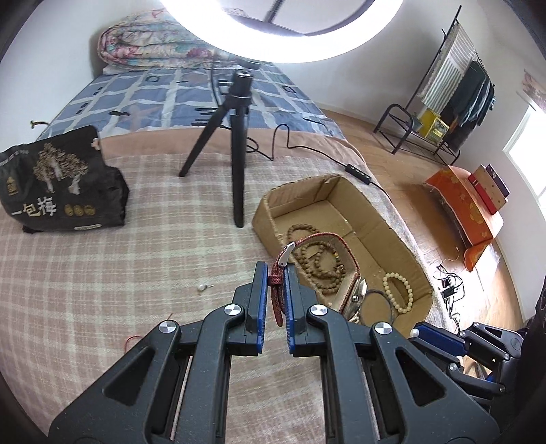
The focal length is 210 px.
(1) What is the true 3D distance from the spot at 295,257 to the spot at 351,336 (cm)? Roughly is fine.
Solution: Best guess: 21 cm.
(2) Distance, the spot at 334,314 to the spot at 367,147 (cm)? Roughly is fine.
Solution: approx 163 cm
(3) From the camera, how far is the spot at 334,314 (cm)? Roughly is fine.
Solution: The camera is 7 cm from the spot at 334,314.
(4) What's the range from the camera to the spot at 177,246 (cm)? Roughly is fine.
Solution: Approximately 25 cm.
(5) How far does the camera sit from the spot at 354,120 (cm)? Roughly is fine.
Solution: Approximately 174 cm.
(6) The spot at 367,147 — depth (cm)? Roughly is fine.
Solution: About 144 cm.
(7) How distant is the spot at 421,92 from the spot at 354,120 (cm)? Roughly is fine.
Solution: Estimated: 74 cm.
